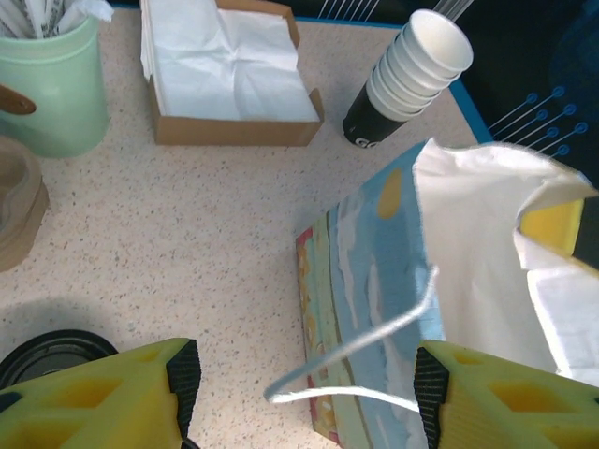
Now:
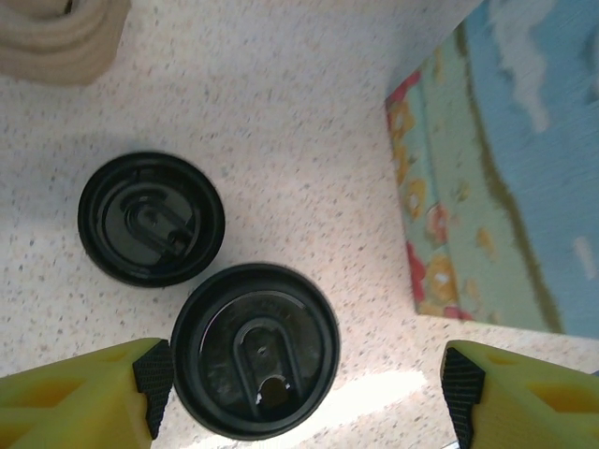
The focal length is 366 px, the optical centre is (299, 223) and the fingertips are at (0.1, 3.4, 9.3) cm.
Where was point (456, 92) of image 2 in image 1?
[325, 263]
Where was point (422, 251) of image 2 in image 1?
[315, 378]
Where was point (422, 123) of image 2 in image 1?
[312, 274]
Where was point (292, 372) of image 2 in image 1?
out of view
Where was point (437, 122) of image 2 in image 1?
[319, 279]
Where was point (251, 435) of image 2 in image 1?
out of view
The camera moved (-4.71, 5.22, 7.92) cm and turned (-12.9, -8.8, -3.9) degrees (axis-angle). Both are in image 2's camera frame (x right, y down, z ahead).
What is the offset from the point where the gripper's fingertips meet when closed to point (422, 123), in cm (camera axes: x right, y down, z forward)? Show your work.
Match in image 1: (312, 274)
Lens distortion: small
Corrected for the turn = (312, 274) rotated by (12.9, 8.8, 3.9) degrees = (368, 194)
Parallax in y = 194 - 123 = 71 px
Pixels from centre = 194 - 223 = -29 px
Depth = (focal length * move down - pixels from centre * move ahead) / parallax = (366 * 5.22 - (-29) * 7.92) / 71 = (1910.52 - (-229.68)) / 71 = 2140.2 / 71 = 30.1 cm
Right of the camera = (x - centre x) * depth / focal length = (422 - 299) * 30.1 / 366 = 10.1 cm
Down from the camera = (y - centre y) * depth / focal length = (123 - 223) * 30.1 / 366 = -8.2 cm
Offset = (right, down, depth) - fingertips = (10.1, -8.2, 30.1) - (0.1, 3.4, 9.3) = (10.0, -11.6, 20.8) cm
Between the fingers? no
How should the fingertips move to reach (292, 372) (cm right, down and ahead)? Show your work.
Match in image 1: out of view, so can't triangulate
Depth ≈ 17.9 cm
Right of the camera = (x - centre x) * depth / focal length = (292 - 299) * 17.9 / 366 = -0.3 cm
Down from the camera = (y - centre y) * depth / focal length = (372 - 223) * 17.9 / 366 = 7.3 cm
Offset = (right, down, depth) - fingertips = (-0.3, 7.3, 17.9) - (0.1, 3.4, 9.3) = (-0.4, 3.9, 8.6) cm
Between the fingers? no
